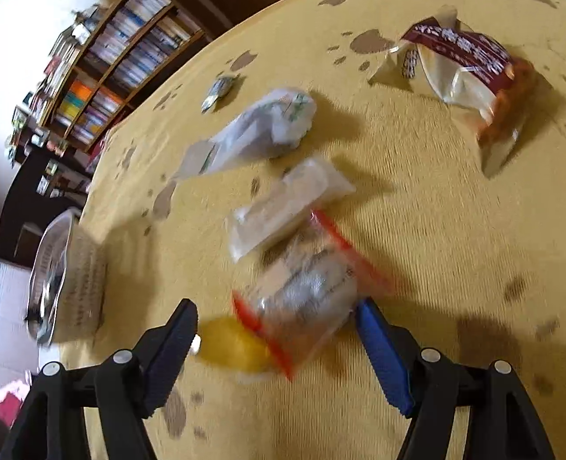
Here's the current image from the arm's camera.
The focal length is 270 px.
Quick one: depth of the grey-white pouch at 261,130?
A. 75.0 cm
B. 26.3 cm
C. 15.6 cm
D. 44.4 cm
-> C
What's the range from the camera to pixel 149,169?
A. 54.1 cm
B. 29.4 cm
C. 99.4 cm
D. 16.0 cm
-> B
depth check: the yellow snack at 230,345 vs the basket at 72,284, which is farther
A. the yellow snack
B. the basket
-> B
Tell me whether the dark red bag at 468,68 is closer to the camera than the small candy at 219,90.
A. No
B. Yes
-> B
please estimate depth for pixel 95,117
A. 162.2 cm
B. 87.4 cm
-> A
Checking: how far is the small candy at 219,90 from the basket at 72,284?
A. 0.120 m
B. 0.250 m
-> B
